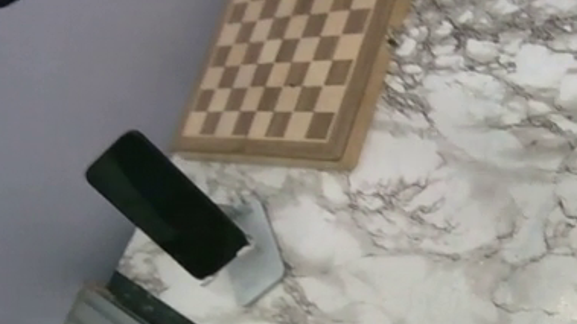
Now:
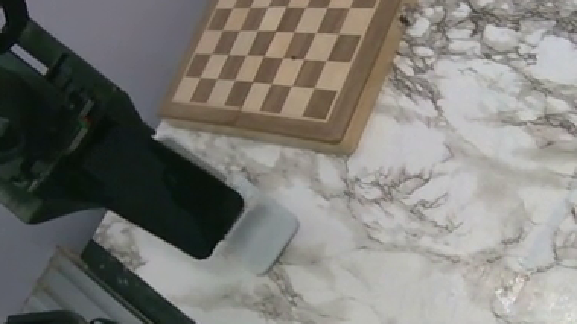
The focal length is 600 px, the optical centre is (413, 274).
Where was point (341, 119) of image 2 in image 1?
[340, 138]
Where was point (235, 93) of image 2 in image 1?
[240, 123]
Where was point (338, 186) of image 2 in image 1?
[342, 200]
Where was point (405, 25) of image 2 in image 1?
[393, 46]
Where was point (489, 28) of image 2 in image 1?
[471, 42]
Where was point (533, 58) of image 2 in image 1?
[513, 66]
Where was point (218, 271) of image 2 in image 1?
[236, 289]
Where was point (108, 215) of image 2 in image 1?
[130, 246]
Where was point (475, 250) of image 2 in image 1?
[473, 247]
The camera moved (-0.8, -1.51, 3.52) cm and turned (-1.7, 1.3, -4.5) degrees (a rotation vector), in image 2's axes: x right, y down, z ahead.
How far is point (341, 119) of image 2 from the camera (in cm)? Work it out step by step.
In image 1: (340, 138)
Lens distortion: small
With the camera's turn undone = (340, 138) rotated by (1.7, -1.3, 4.5) degrees = (337, 113)
Shift in y = 113 - 119 = -6 px, too small to triangulate
Depth by eye ≈ 55.1 cm
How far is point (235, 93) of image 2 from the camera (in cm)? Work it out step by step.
In image 1: (240, 123)
Lens distortion: small
With the camera's turn undone = (240, 123) rotated by (1.7, -1.3, 4.5) degrees = (237, 89)
Shift in y = 89 - 93 = -4 px, too small to triangulate
Depth by eye ≈ 63.3 cm
